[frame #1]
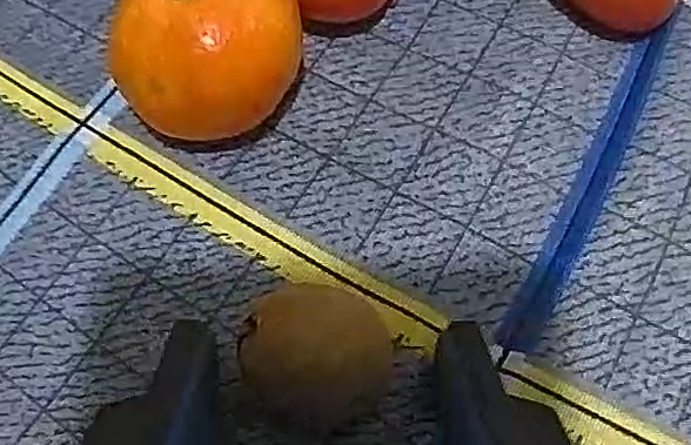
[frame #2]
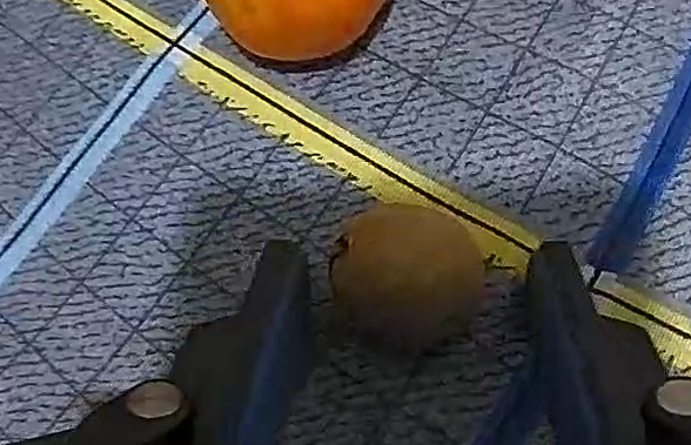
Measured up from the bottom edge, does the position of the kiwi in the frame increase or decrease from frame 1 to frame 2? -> Increase.
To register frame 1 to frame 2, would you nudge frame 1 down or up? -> Up.
